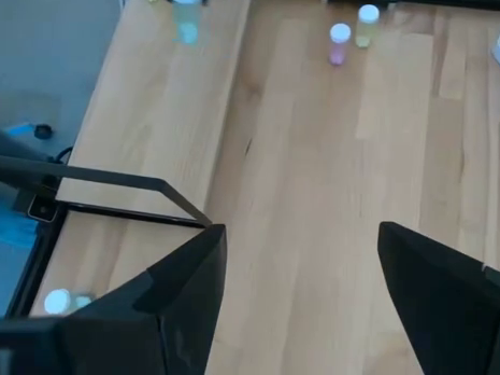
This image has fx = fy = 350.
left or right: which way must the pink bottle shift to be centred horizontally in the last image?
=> left
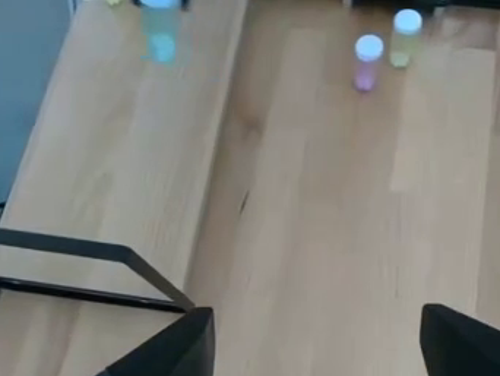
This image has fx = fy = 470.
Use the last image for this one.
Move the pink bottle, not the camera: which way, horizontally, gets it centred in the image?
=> left
